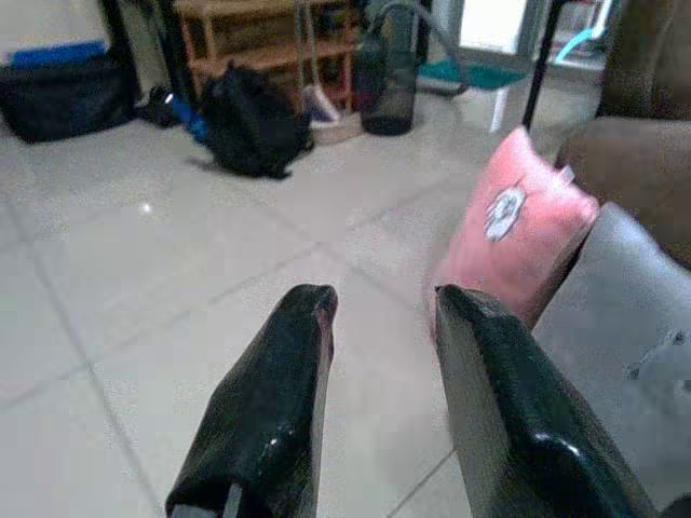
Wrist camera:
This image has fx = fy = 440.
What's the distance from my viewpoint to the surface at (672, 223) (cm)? Approximately 49.2 centimetres.
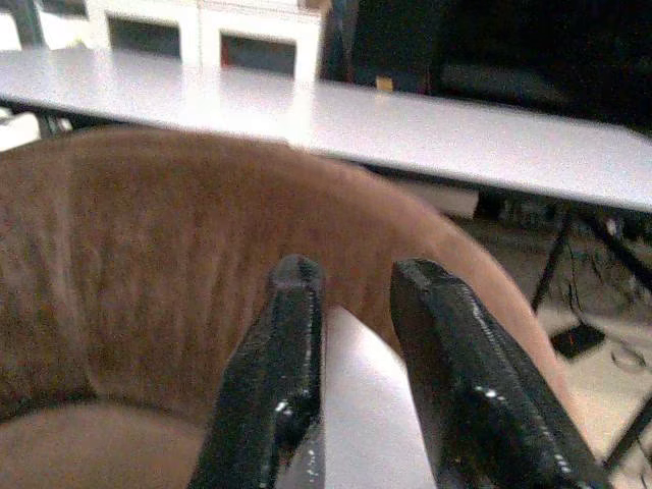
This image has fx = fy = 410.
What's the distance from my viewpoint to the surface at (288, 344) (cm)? Approximately 6.3 centimetres.
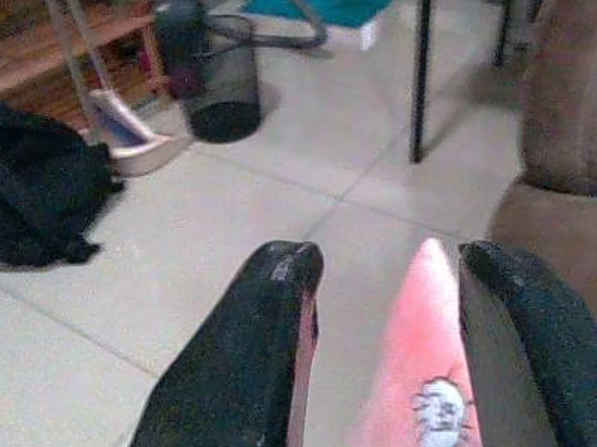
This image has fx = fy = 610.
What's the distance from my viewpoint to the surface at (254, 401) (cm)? Approximately 6.2 centimetres.
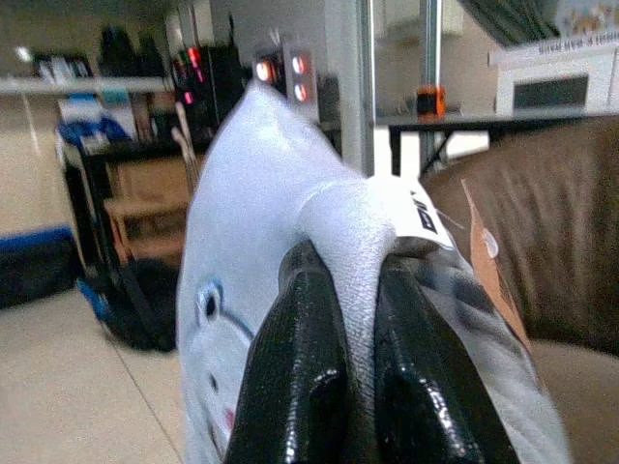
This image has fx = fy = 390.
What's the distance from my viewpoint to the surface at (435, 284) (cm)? Approximately 11.4 centimetres.
